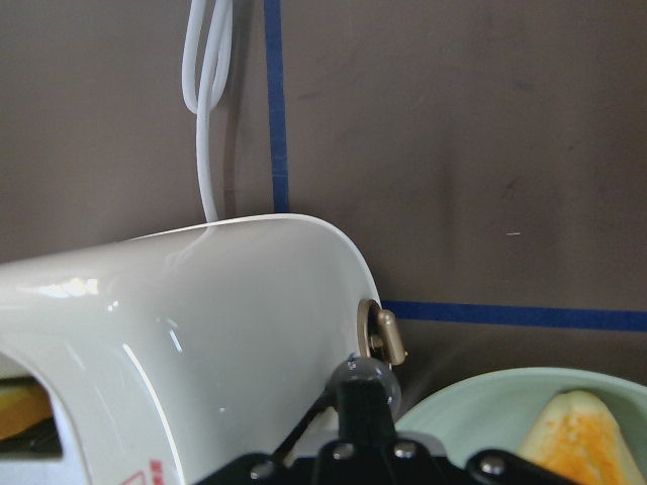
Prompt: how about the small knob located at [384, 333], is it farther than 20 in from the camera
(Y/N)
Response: N

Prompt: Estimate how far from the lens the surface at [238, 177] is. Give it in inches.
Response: 11.1 in

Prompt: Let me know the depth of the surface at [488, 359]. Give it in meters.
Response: 0.247 m

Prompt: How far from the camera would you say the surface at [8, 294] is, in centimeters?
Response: 13.3 cm

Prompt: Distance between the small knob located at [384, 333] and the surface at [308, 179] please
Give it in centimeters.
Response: 10.0 cm

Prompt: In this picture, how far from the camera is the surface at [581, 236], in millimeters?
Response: 226 mm

